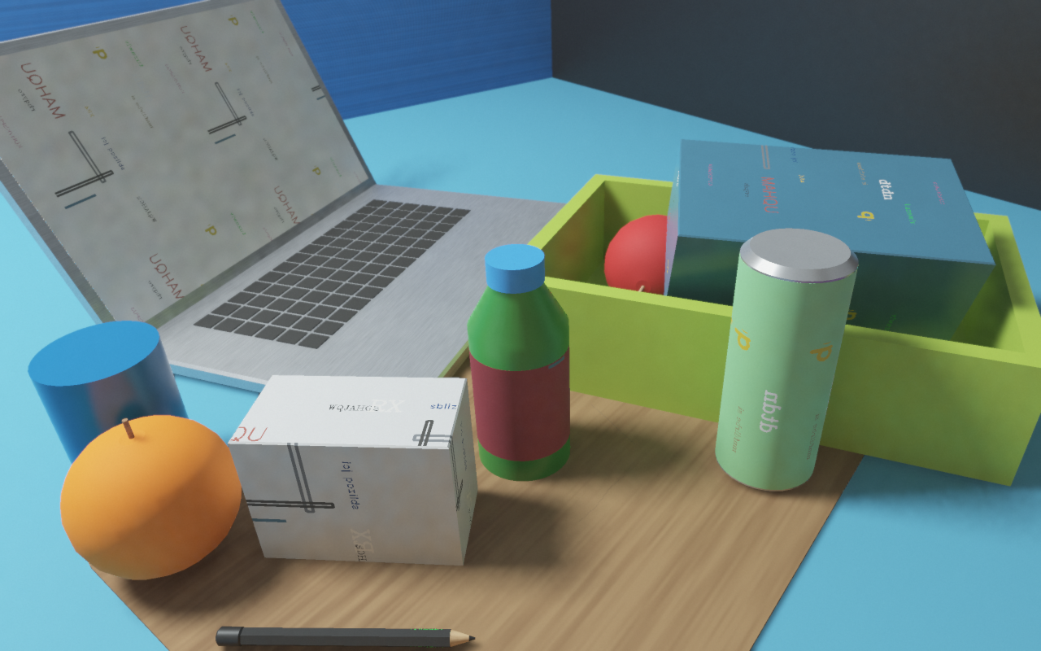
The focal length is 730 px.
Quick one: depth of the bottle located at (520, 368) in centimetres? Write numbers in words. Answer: Thirty-seven centimetres.
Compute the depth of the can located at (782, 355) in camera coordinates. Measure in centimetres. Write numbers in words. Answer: Thirty-four centimetres.
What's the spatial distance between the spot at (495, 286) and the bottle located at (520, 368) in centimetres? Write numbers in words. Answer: Four centimetres.
